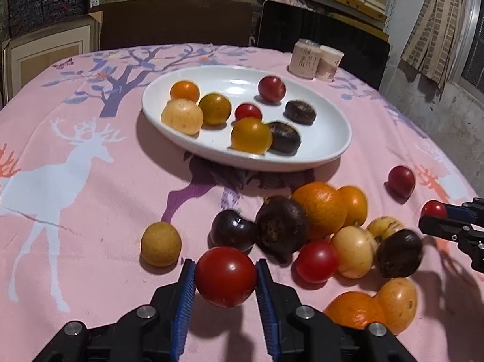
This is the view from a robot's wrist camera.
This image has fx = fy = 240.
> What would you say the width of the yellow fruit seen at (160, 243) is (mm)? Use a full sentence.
The breadth of the yellow fruit seen at (160, 243) is about 26 mm.
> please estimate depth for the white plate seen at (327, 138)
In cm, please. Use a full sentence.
Seen from the camera, the white plate seen at (327, 138) lies at a depth of 27.3 cm.
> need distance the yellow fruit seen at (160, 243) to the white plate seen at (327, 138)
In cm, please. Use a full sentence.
Measured in 3D, the distance from the yellow fruit seen at (160, 243) to the white plate seen at (327, 138) is 23.5 cm.
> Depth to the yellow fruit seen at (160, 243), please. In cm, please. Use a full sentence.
From the viewpoint of this photo, the yellow fruit seen at (160, 243) is 14.5 cm away.
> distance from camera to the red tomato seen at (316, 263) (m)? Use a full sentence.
The red tomato seen at (316, 263) lies at roughly 0.151 m from the camera.
